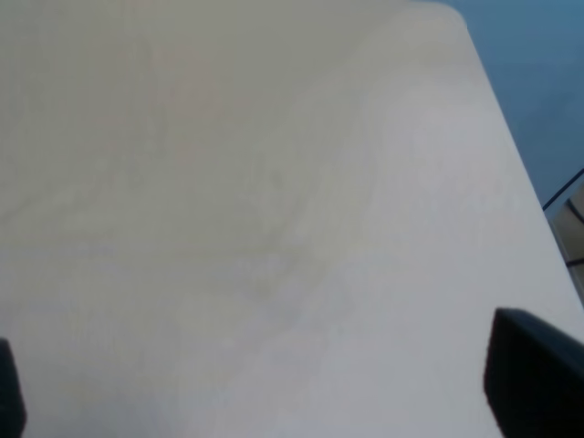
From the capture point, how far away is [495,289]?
428 mm

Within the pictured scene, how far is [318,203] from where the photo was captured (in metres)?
0.454

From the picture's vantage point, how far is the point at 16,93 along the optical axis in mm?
483

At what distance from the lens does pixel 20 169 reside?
44.1 cm

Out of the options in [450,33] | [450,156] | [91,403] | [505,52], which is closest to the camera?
[91,403]

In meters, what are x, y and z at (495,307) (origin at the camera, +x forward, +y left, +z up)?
(0.418, -0.147, -0.057)

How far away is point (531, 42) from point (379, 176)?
0.437 m

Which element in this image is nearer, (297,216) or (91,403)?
(91,403)

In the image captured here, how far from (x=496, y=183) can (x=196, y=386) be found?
0.303 meters

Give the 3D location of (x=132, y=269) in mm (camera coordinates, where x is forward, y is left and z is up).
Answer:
(404, 118, -28)

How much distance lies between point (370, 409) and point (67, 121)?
33.3cm

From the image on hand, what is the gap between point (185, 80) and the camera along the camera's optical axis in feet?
1.689

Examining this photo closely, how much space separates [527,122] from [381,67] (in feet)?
1.490

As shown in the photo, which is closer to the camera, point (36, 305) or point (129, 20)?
point (36, 305)

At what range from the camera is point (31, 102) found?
1.572ft

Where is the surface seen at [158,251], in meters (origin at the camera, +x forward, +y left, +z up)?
(0.414, 0.103, -0.015)

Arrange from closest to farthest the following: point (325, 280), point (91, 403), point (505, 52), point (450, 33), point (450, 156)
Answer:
point (91, 403) < point (325, 280) < point (450, 156) < point (450, 33) < point (505, 52)

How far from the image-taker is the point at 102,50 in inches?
20.65

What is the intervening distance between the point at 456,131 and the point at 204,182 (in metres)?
0.236

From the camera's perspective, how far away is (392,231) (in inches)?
17.63

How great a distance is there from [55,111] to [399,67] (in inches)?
12.65

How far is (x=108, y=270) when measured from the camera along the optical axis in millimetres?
401

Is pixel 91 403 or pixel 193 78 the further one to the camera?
pixel 193 78
